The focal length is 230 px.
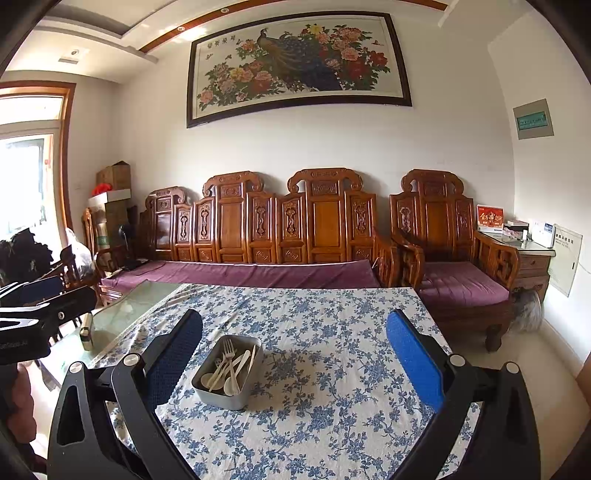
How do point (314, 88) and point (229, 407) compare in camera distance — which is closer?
point (229, 407)

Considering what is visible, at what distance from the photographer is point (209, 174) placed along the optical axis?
170.0 centimetres

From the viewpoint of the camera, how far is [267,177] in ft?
5.34

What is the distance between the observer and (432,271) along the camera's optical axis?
3.944 ft

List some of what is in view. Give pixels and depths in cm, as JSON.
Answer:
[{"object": "blue-flowered tablecloth", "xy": [332, 332], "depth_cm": 64.8}, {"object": "grey metal tin", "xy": [222, 397], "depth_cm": 37.2}]

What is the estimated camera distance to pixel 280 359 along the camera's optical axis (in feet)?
1.80

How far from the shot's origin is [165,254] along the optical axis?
1805mm

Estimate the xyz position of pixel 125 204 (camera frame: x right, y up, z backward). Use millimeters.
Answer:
(-1661, 444, -1763)

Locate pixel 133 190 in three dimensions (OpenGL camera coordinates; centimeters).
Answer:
(-166.5, 61.3, -187.8)

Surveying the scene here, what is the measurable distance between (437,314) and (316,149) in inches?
51.07

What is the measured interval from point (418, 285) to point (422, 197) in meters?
0.77

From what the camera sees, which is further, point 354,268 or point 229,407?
point 354,268

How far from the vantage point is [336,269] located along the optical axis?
1398 millimetres

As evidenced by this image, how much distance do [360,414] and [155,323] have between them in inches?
28.87

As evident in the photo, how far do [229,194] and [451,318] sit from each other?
1663 mm

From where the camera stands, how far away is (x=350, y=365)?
0.51 metres

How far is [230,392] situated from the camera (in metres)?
0.42
